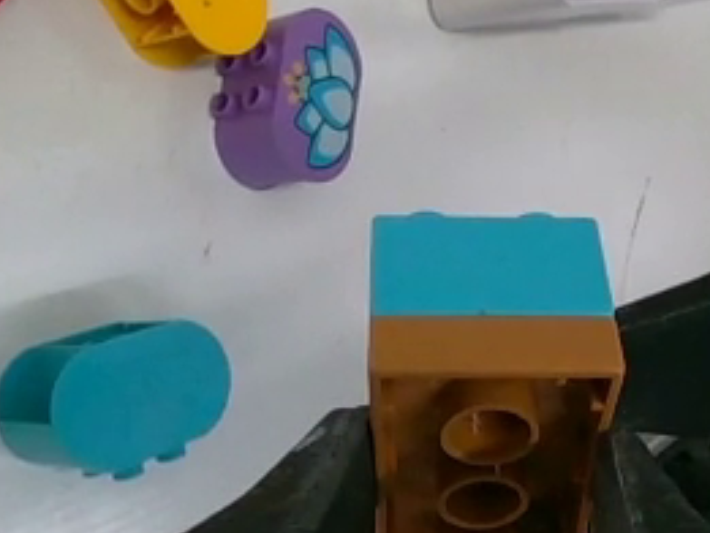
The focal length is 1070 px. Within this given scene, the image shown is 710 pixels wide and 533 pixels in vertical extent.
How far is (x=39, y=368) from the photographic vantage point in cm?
32.4

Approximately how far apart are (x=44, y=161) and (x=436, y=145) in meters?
0.191

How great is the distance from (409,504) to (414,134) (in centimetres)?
33.9

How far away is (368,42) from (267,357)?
0.142 m

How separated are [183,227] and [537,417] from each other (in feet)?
0.861

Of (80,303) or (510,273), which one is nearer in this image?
(510,273)

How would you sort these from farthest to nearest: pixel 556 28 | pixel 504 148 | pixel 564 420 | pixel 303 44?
pixel 556 28 → pixel 504 148 → pixel 303 44 → pixel 564 420

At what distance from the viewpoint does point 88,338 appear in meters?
0.334

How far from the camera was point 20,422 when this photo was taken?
32.2 cm

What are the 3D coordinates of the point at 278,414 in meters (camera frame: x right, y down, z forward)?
(-0.028, 0.056, 0.410)

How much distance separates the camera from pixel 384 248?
145 millimetres

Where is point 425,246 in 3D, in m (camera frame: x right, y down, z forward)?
(0.010, -0.003, 0.145)

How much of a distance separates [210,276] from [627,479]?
29.0cm

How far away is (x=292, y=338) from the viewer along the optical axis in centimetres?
41.7

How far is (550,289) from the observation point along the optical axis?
0.139 metres

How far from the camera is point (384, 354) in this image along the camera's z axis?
132mm

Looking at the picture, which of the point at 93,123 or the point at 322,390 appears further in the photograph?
the point at 322,390

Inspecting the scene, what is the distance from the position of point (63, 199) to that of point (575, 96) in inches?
12.34

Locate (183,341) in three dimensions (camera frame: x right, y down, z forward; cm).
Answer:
(-5.2, 2.3, 34.1)

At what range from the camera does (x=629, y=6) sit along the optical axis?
1.664 ft

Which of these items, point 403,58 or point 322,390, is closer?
point 322,390

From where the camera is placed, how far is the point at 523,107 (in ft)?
1.760

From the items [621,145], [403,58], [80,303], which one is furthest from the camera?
[621,145]
